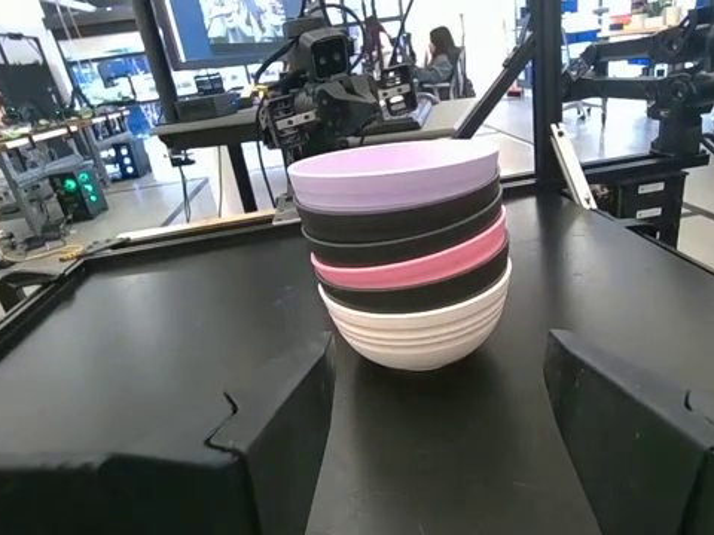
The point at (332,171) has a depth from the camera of 0.400 meters.
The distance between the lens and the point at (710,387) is 0.304 meters.
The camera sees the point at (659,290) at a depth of 0.424 meters.
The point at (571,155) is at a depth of 0.703 meters.
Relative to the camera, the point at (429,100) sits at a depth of 1.530 meters.
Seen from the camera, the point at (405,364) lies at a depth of 0.343 meters.
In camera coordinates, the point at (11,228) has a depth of 4.479 meters.
